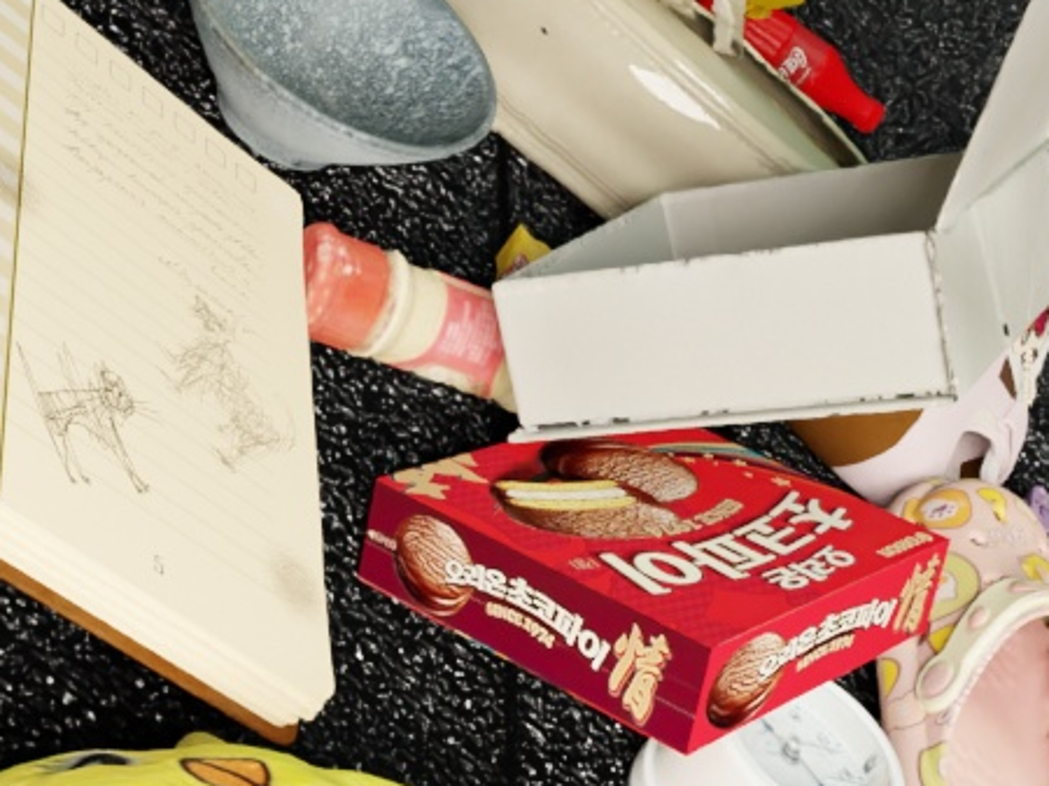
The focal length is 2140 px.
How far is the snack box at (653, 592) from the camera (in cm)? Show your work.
Edge pixels: (382, 476), (848, 674)
Real span ≈ 17.0 cm
Span in the image = √((848 − 382)² + (674 − 476)²) = 506 px
Distance = focal length × real span ÷ span in the image = 2140 × 17.0 ÷ 506 = 71.9 cm
